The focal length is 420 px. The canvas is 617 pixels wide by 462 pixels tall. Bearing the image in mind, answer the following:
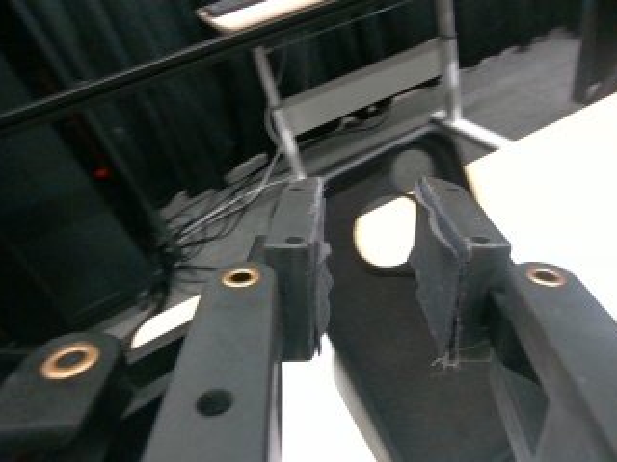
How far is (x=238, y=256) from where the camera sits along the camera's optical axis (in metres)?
1.566

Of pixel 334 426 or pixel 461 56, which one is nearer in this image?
pixel 334 426

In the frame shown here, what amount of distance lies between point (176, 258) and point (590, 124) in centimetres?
132.6

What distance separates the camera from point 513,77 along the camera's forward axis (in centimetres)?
202.3

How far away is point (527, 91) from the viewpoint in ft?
6.140

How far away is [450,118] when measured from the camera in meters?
1.778

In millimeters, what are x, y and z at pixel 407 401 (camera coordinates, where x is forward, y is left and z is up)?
(167, -41, -70)

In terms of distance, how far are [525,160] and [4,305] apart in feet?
3.873

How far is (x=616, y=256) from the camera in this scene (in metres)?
0.276

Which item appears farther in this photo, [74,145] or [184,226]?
[184,226]

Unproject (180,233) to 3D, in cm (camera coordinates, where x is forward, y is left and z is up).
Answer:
(180.2, 53.2, -1.2)

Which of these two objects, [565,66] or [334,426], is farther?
[565,66]

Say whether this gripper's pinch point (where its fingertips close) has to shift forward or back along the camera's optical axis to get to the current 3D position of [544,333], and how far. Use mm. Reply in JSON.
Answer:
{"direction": "back", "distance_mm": 52}

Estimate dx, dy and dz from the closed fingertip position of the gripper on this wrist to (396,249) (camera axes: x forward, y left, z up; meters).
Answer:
(0.243, -0.056, -0.014)

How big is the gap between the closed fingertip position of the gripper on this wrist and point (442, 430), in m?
0.114

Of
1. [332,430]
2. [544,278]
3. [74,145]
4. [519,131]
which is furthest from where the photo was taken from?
[519,131]

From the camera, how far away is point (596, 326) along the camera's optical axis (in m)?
0.059

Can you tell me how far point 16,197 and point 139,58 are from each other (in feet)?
2.698

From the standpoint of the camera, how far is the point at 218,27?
3.701 ft

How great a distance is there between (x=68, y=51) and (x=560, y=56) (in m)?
2.274

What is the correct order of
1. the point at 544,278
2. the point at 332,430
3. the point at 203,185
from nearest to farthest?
1. the point at 544,278
2. the point at 332,430
3. the point at 203,185

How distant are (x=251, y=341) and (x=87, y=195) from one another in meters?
1.323

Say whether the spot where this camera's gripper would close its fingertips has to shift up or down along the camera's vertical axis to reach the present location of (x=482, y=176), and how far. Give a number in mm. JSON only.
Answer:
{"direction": "up", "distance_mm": 59}

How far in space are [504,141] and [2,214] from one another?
5.359 feet

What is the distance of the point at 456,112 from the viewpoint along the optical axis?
68.98 inches

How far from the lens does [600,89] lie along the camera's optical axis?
1.312 meters

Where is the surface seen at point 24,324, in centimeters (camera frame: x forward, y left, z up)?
(110.4, 71.0, -23.5)
